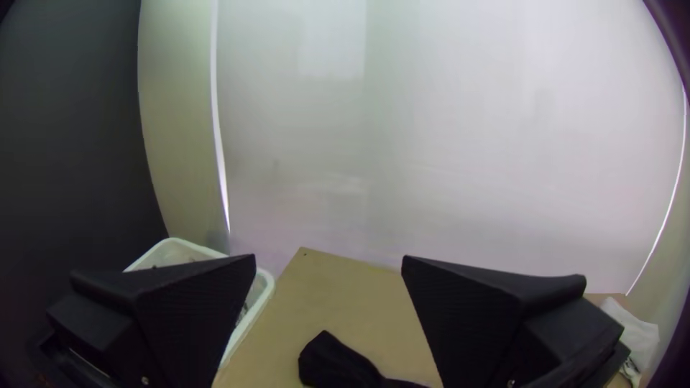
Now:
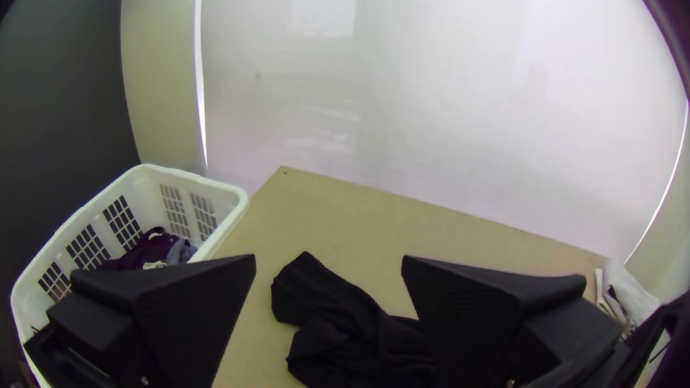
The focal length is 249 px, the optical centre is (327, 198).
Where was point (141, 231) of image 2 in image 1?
hidden
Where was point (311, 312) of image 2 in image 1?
[329, 379]
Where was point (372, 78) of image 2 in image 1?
[379, 166]
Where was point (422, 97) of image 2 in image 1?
[425, 180]
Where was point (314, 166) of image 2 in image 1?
[330, 241]
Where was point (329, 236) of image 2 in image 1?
[344, 316]
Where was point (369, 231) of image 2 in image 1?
[377, 309]
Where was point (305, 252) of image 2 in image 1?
[324, 331]
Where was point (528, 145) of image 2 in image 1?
[525, 211]
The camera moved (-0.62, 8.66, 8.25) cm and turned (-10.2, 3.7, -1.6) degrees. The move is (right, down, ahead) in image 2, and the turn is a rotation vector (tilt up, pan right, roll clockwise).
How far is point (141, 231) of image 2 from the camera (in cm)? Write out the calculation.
Same point in image 1: hidden, so can't triangulate
Depth ≈ 55.5 cm
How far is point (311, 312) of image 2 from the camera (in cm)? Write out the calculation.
Same point in image 1: (329, 379)
Lens distortion: too large to triangulate
Depth ≈ 27.7 cm
